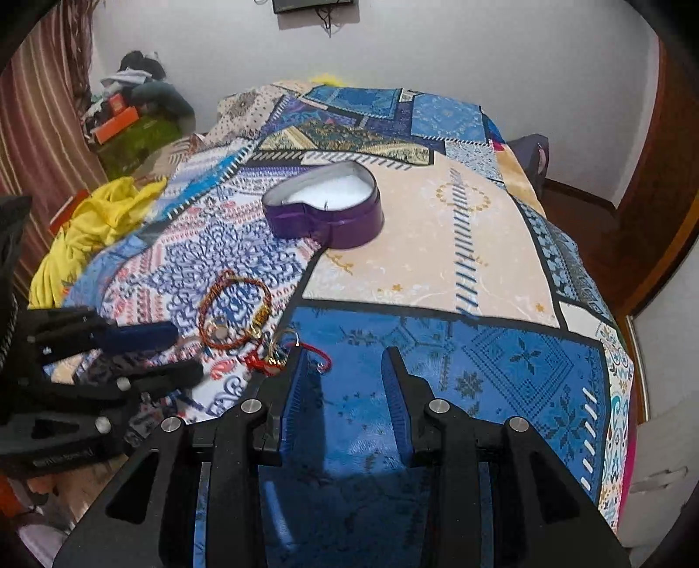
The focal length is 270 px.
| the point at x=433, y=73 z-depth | 96.4 centimeters |
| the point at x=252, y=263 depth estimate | 20.3 centimeters |
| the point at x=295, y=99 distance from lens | 52.9 centimeters |
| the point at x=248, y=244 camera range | 22.0 centimeters |
